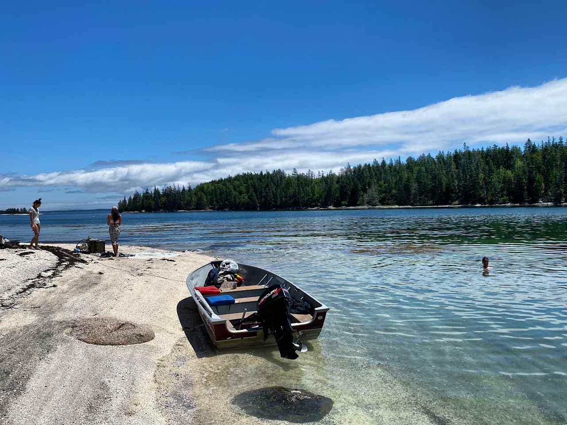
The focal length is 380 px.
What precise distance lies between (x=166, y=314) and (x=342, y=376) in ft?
19.1

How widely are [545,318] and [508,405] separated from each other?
17.0 feet

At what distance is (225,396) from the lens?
6281mm

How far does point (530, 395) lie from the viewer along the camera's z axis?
6.25 m

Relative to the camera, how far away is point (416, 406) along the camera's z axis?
6.00m

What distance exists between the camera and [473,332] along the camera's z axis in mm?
9234

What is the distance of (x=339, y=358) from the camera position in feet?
26.1

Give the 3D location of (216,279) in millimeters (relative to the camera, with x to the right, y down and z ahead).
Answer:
(-2246, 2231, 12805)

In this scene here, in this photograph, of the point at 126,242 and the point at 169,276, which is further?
the point at 126,242

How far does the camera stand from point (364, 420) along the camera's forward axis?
559cm

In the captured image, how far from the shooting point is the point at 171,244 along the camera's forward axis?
36844 millimetres

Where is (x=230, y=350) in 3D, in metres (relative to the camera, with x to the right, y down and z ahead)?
(-1.14, 2.95, 8.16)

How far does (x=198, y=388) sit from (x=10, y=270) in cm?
968

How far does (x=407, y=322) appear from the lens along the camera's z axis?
1009 centimetres

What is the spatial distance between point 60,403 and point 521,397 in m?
7.06

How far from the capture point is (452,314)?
420 inches

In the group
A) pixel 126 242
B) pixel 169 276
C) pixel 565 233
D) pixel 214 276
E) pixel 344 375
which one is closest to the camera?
pixel 344 375

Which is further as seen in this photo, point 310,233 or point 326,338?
point 310,233

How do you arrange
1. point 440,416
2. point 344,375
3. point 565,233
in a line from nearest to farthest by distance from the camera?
point 440,416
point 344,375
point 565,233

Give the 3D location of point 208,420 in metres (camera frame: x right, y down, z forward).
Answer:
(-1.07, 2.98, 5.49)

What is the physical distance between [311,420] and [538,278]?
13.4m

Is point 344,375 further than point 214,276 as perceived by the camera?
No

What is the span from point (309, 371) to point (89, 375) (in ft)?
12.7
